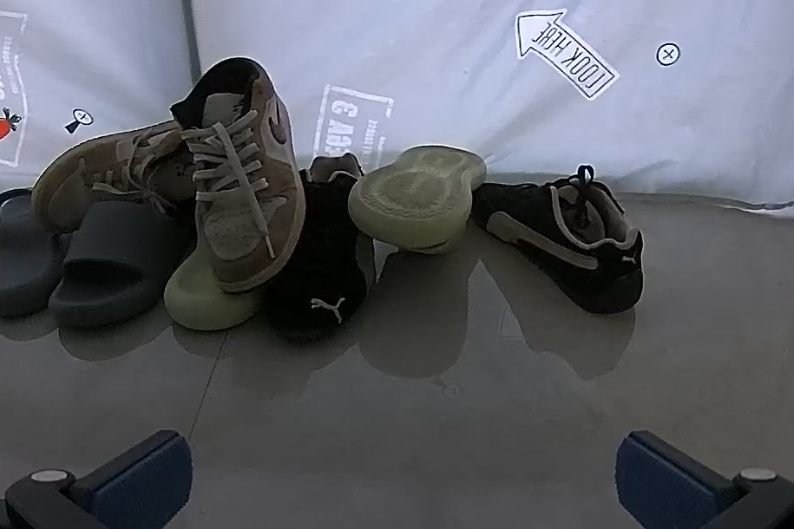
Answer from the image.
Operator: Looking at the picture, would you say the tan laced sneaker located at column 233, row 116 is left or right of the black sneaker located at column 571, row 226?
Robot: Left.
Operator: Given a 20 centimeters finger opening, is the black sneaker located at column 571, row 226 narrow enough?
Robot: Yes.
Operator: Can you tell me if the tan laced sneaker located at column 233, row 116 is narrow enough for a gripper that opens to 20 centimeters?
Robot: Yes.
Operator: Compared to the black sneaker located at column 571, row 226, which way vertically is the tan laced sneaker located at column 233, row 116 in the image, down or up?
Robot: Up.
